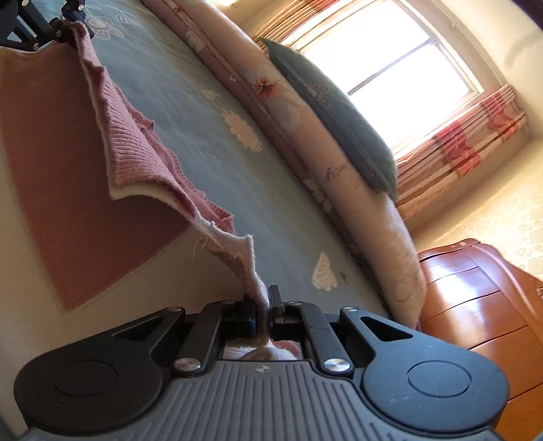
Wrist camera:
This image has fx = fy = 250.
distance from camera to the point at (x=238, y=310), in inches? Tell me briefly. Roughly 4.0 in from the viewpoint.
Would you say the point at (x=171, y=313) sits under 7 in away from the camera? yes
How far is the point at (x=413, y=238) from where the picture was taken, in inches? Tell me briefly. Around 76.1 in.
